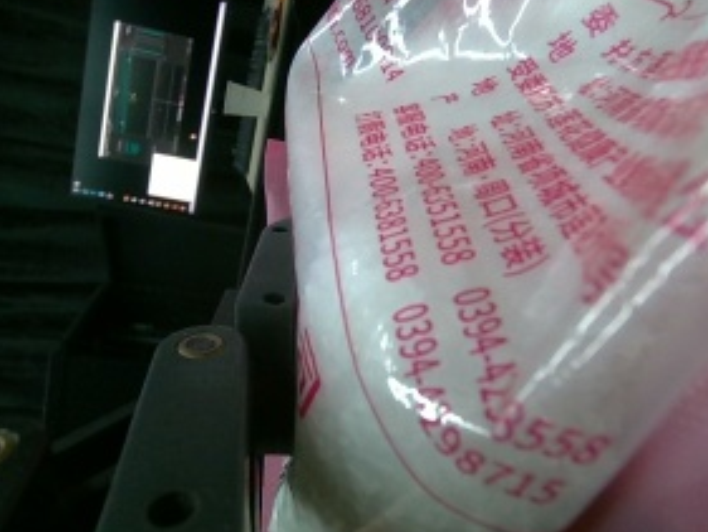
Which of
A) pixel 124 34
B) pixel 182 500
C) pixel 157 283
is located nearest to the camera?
pixel 182 500

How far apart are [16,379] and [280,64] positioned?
191.0 cm

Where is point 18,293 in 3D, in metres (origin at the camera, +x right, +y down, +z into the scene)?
(-1.366, 0.113, 2.221)

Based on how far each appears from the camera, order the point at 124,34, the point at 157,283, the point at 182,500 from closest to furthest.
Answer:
the point at 182,500 → the point at 124,34 → the point at 157,283

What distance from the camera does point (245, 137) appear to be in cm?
170.9

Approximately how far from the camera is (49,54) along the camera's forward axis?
202.0 cm

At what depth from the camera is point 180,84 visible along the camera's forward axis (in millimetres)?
1797

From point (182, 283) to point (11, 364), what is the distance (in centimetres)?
86.0

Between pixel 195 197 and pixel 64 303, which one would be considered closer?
pixel 195 197

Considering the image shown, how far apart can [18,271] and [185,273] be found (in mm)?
721

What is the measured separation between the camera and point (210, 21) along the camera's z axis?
1.777 meters

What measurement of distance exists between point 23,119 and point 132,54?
2.078 feet

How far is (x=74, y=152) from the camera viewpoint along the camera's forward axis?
5.947ft

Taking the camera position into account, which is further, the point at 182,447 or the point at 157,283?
the point at 157,283

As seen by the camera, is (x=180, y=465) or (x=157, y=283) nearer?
(x=180, y=465)

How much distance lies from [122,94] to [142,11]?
0.271 m

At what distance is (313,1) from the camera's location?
114.0 centimetres

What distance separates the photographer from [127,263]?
6.784 feet

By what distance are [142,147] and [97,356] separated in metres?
0.698

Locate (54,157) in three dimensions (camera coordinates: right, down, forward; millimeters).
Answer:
(-1165, -421, 2116)

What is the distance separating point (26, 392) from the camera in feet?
7.556

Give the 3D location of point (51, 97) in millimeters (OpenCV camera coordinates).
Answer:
(-1146, -640, 2060)

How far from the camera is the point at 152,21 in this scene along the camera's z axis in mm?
1753
